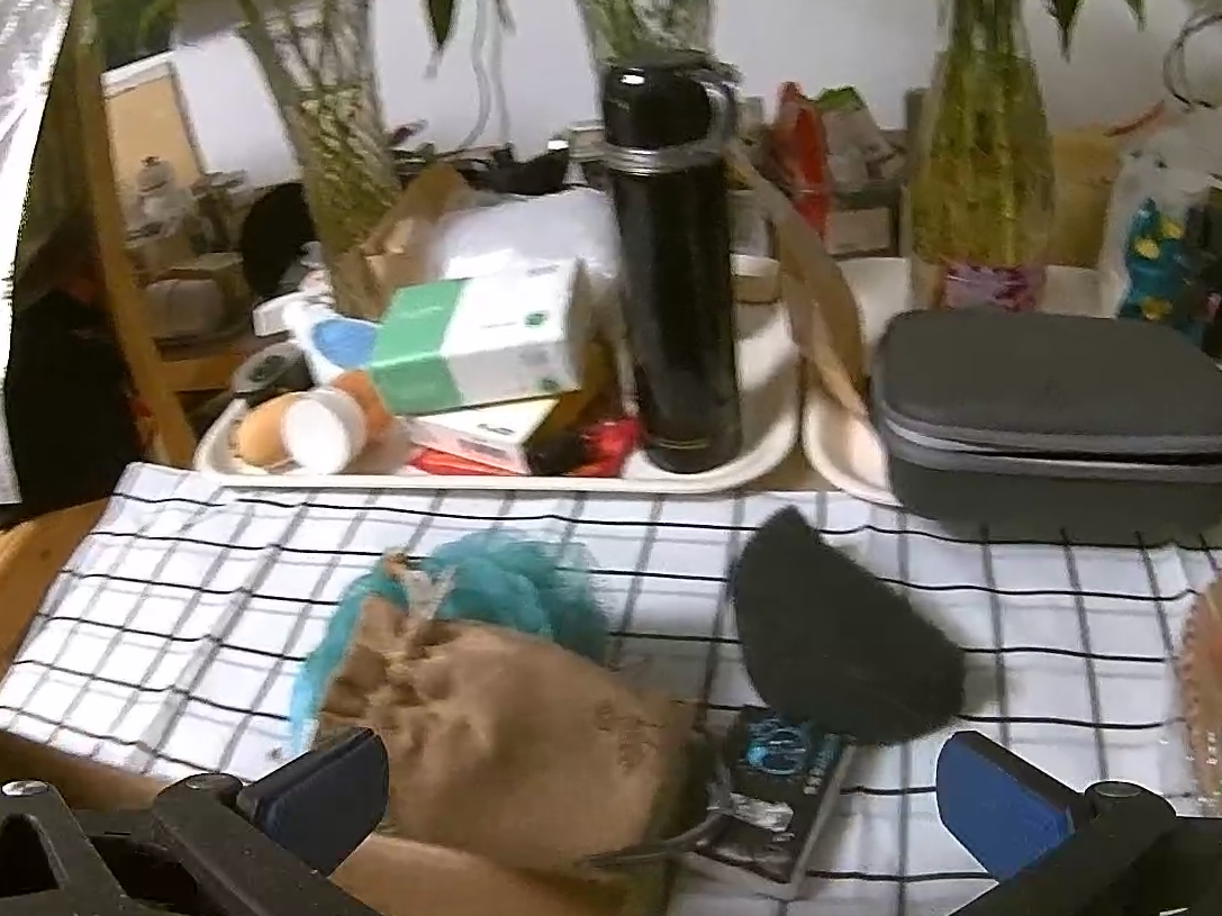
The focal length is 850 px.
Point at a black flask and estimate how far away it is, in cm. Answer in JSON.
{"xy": [668, 105], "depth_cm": 36.5}
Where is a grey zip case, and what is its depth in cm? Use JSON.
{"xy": [1043, 429], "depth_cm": 38.1}
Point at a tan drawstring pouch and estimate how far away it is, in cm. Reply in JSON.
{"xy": [524, 754], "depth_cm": 28.7}
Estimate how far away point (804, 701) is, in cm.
35.1
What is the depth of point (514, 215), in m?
0.626
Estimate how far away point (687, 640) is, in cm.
42.0
